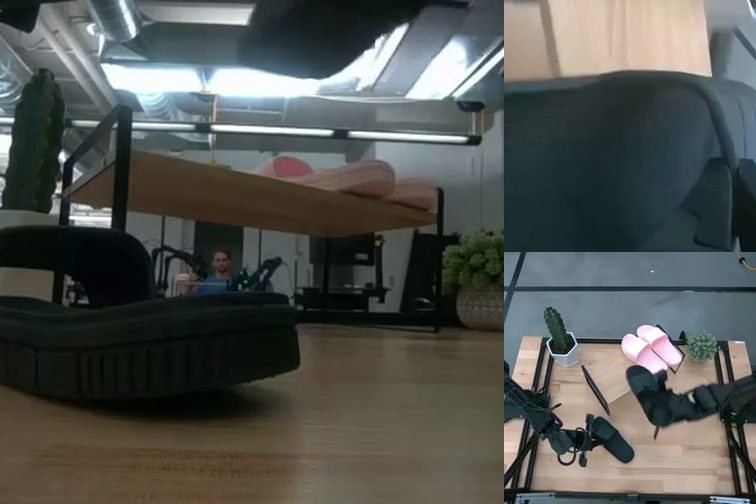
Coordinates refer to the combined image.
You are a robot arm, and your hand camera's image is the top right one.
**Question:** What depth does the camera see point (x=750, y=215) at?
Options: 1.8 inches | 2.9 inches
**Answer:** 2.9 inches

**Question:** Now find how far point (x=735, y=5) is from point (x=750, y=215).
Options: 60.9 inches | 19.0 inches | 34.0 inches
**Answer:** 19.0 inches

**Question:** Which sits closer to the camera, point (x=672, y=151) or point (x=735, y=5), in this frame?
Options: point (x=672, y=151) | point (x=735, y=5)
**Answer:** point (x=672, y=151)

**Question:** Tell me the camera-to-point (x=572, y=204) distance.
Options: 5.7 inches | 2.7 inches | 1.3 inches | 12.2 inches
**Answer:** 5.7 inches

